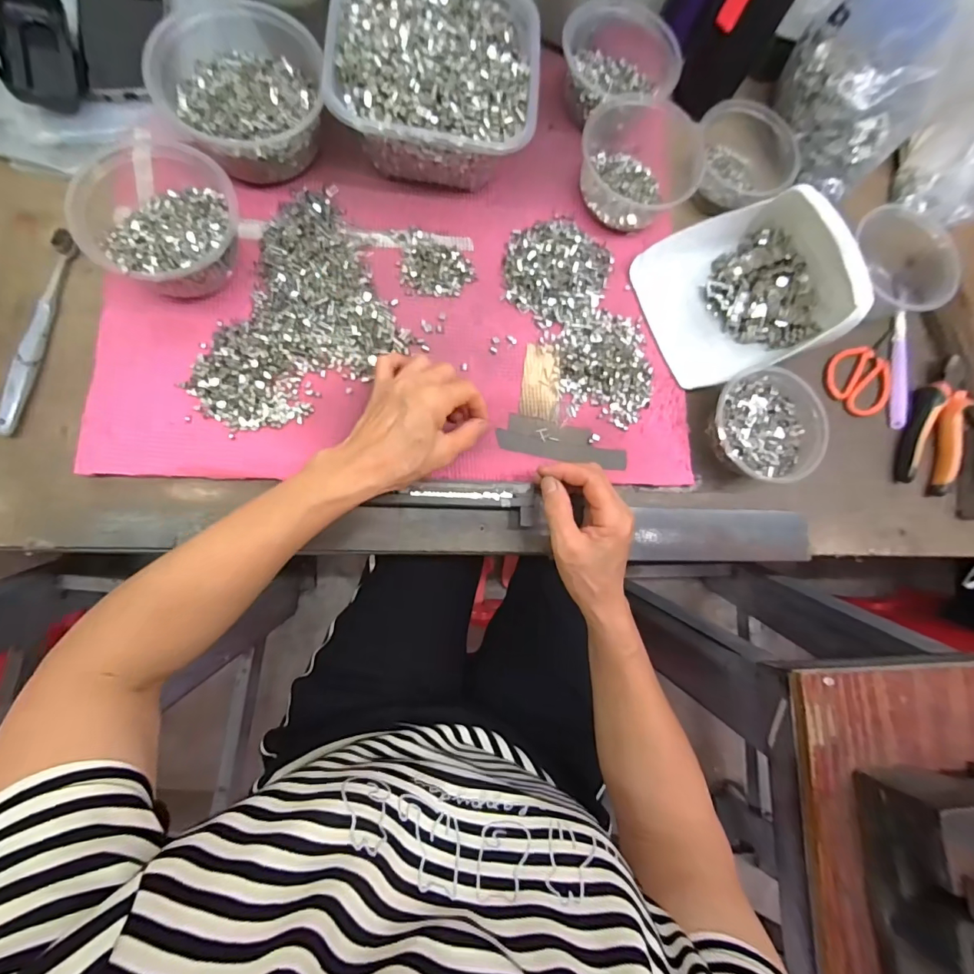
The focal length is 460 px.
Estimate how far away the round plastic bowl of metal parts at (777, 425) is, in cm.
43.2
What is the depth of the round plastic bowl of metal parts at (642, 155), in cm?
44.8
